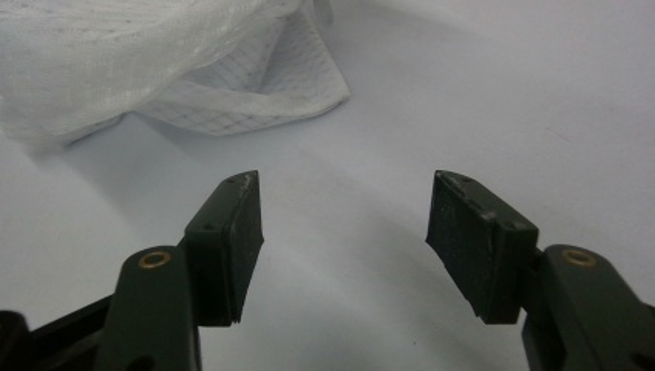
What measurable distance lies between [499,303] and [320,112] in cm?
12.5

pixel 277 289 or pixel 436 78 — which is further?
pixel 436 78

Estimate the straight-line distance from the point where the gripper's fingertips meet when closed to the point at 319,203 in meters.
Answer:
0.04

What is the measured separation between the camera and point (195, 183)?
170 mm

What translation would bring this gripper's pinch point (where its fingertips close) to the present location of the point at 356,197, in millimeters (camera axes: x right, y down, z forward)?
(4, -1, 36)

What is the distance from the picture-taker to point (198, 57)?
0.12 meters

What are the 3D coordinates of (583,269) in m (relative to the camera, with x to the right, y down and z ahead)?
(0.047, 0.016, 0.062)

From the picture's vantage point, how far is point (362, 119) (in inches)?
6.55

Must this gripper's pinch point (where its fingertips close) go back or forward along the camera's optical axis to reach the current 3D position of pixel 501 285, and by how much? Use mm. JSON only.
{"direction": "back", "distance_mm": 42}

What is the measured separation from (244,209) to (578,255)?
0.07 meters

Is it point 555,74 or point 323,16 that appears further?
point 323,16

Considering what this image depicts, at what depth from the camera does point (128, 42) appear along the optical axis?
0.379 feet

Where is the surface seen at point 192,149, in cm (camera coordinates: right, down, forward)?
(-7.3, -1.9, 18.1)

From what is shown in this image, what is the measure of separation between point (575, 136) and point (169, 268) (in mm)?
157

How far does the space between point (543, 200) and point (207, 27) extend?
0.14 metres

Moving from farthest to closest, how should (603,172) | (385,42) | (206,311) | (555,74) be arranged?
(385,42)
(555,74)
(603,172)
(206,311)

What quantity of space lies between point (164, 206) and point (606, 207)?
0.19 m

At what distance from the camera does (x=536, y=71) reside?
0.16 metres

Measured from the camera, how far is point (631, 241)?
11.7cm

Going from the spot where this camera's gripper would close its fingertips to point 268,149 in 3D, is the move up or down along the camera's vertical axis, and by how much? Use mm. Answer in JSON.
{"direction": "up", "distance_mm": 25}

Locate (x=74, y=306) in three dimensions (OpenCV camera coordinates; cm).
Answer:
(-11.4, 5.5, 15.0)

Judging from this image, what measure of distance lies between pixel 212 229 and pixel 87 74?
0.10m

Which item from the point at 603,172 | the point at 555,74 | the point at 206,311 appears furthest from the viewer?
the point at 555,74

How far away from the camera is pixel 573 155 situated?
0.14 meters

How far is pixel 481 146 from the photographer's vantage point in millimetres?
146

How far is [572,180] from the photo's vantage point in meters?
0.13

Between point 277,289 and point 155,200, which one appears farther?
point 155,200
